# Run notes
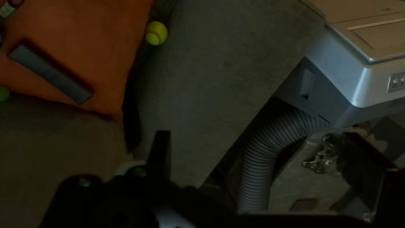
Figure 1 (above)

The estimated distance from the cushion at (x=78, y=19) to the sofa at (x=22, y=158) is 12.5 in.
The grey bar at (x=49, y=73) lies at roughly 26.3 in from the camera.
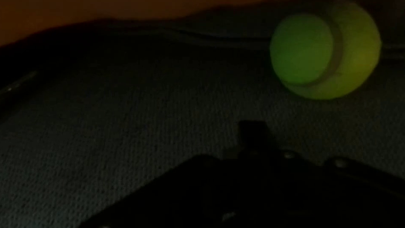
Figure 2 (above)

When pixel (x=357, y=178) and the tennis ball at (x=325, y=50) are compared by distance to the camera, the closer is pixel (x=357, y=178).
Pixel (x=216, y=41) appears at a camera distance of 9.4 in.
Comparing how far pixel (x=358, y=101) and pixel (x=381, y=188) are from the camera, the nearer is pixel (x=381, y=188).
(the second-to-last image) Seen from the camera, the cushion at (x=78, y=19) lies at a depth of 25.2 in.
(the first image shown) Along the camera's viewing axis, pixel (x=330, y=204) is 64.8 in out.
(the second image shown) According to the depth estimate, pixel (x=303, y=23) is 7.1 in from the camera.
